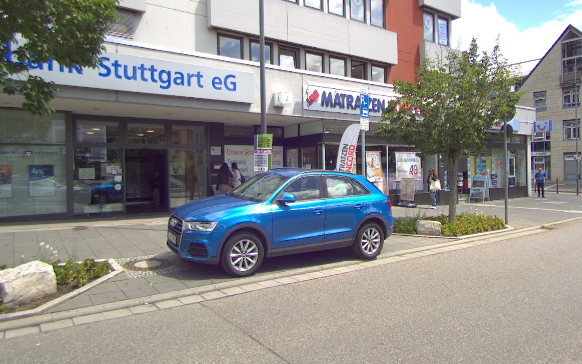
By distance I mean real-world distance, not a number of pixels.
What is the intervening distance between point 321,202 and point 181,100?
588cm

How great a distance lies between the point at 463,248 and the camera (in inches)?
320

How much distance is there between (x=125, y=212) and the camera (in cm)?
1158

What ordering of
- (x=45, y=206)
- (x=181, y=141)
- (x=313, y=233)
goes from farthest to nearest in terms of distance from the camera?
(x=181, y=141) → (x=45, y=206) → (x=313, y=233)

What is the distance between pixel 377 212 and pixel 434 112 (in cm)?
476

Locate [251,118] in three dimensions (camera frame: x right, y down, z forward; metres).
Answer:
(-1.52, -2.30, 14.31)

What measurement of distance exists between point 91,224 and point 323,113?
828 cm

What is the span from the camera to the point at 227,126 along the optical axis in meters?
16.0

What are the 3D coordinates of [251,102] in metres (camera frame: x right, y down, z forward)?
(-1.27, -2.41, 11.92)

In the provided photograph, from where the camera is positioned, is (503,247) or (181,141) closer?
(503,247)

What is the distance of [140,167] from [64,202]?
21.0 ft

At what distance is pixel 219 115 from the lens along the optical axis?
13.2 meters

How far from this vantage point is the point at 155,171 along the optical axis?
1652cm

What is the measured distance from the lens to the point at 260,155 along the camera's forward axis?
894 cm

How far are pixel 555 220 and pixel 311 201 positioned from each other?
1004cm

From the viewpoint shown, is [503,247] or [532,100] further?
[532,100]

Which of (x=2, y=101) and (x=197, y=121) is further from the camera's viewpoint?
(x=197, y=121)

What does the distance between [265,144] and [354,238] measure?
3045mm

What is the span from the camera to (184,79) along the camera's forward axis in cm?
1042

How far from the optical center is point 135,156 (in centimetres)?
2020

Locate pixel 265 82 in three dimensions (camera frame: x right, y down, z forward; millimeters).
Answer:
(-823, -3099, 12233)

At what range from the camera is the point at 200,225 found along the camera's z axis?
572 centimetres

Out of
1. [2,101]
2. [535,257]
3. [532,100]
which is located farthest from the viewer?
[532,100]
